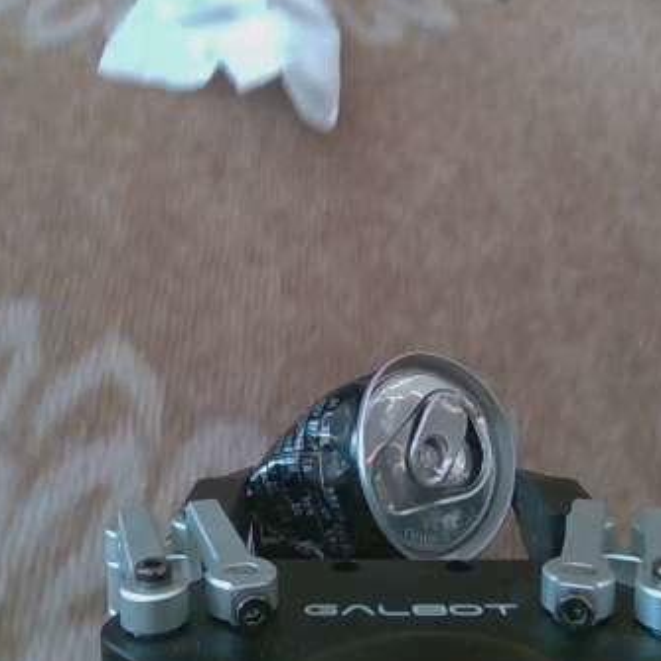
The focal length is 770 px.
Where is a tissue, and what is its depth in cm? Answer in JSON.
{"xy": [225, 8], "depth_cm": 39.7}
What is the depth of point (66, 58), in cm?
36.8
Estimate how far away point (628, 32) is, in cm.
49.1
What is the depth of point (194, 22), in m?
0.39
